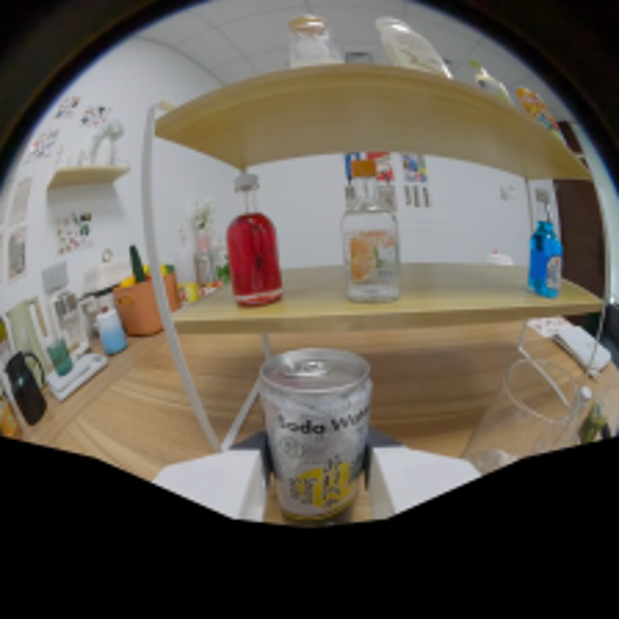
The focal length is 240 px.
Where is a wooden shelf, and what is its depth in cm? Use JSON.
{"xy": [457, 291], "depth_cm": 16.8}
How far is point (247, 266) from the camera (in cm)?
16.4
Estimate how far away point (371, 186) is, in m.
0.14
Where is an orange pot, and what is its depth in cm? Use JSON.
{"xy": [139, 305], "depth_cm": 52.5}
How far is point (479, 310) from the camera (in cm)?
12.8
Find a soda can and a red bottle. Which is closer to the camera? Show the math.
Soda can: at (316, 432), depth ≈ 8.6 cm
Red bottle: at (255, 252), depth ≈ 16.2 cm
Compare the depths: 8.6 < 16.2
Closer: soda can
